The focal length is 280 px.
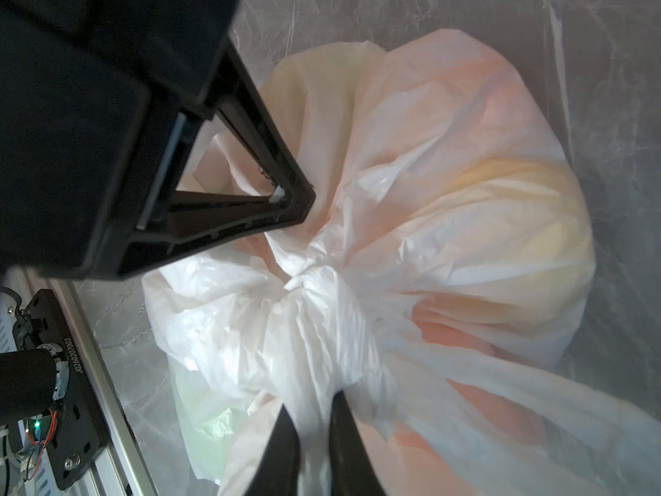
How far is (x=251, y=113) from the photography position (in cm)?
7.9

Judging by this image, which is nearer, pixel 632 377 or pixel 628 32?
pixel 632 377

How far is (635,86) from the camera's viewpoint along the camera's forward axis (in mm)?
181

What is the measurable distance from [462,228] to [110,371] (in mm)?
347

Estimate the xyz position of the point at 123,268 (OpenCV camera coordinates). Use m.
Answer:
(-0.050, 0.005, 0.065)

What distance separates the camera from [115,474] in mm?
258

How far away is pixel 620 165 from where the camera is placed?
0.18 m

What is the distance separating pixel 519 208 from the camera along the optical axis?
105mm

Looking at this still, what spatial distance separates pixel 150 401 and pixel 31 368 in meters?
0.13

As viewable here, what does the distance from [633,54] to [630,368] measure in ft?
0.58

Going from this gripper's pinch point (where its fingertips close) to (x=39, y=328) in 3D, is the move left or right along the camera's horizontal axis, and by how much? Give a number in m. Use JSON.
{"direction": "left", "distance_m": 0.334}

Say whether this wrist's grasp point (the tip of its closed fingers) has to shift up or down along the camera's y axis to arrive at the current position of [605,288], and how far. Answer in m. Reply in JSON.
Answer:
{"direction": "up", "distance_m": 0.026}

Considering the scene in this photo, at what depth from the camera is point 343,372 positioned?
8.4cm

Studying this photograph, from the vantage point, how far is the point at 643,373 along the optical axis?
0.16 metres

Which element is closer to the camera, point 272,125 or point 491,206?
point 272,125

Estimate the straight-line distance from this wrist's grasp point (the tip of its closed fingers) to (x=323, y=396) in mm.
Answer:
19

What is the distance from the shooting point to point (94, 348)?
296mm

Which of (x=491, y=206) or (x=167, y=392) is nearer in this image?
(x=491, y=206)

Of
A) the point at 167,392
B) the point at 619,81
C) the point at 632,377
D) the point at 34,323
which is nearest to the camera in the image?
the point at 632,377

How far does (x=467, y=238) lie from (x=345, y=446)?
0.08m

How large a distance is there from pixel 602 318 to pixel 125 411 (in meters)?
0.38

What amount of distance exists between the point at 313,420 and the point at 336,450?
0.036 feet

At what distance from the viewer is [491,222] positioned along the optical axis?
10.5 centimetres

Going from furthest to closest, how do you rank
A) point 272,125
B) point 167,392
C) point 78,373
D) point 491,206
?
point 78,373 → point 167,392 → point 491,206 → point 272,125

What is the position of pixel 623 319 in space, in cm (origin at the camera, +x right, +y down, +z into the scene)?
(16.3, 3.7, 16.6)

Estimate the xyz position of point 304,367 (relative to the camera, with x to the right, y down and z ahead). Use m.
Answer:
(-0.008, 0.033, 0.082)

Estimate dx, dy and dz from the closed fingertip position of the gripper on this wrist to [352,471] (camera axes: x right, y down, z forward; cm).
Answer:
(1.1, -0.3, -3.4)
